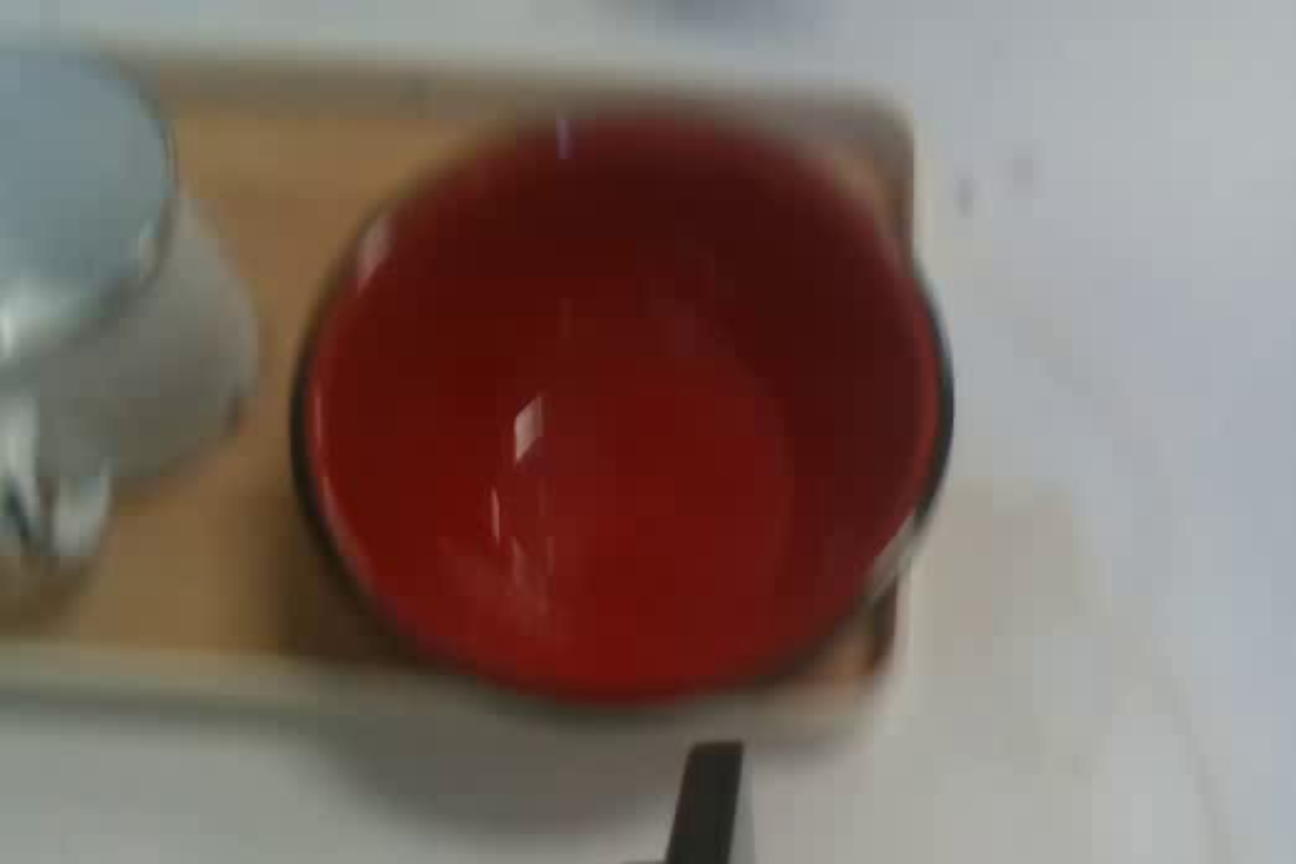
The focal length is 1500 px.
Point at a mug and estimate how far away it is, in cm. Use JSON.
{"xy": [88, 296], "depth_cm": 32.4}
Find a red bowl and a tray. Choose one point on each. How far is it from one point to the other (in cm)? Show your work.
Red bowl: at (621, 405), depth ≈ 39.2 cm
Tray: at (239, 579), depth ≈ 38.9 cm
Gap across the image ≈ 10.8 cm
Depth gap = 39.2 − 38.9 = 0.3 cm
Distance = √(gap across the image² + depth gap²) = √(10.8² + 0.3²) = 10.8 cm
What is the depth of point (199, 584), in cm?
38.8
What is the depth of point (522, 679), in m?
0.317
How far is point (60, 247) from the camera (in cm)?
32.6
